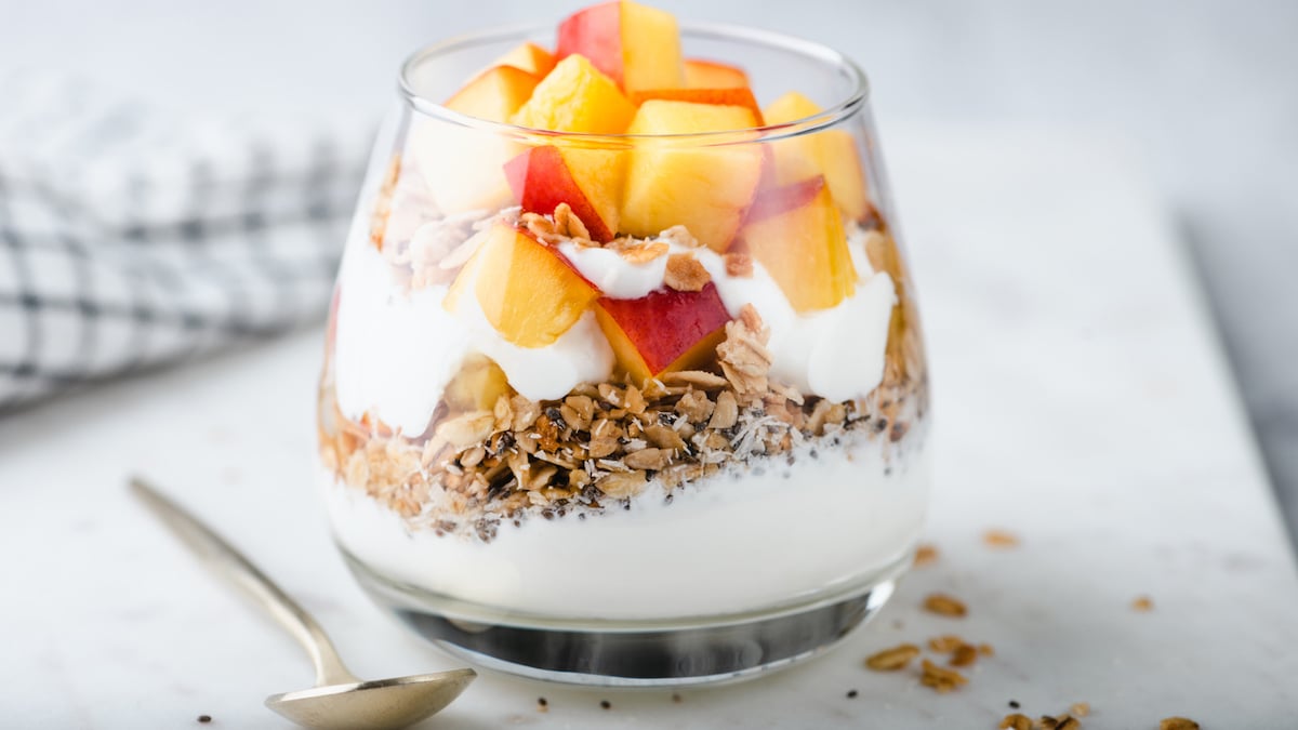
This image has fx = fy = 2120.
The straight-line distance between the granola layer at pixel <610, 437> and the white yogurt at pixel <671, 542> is 1.9 cm.
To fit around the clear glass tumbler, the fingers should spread 8.8 cm.
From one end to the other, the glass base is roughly 7.7 cm.
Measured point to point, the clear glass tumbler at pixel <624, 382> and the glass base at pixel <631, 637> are 4.2 cm apart.
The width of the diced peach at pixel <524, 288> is 1.7 cm.
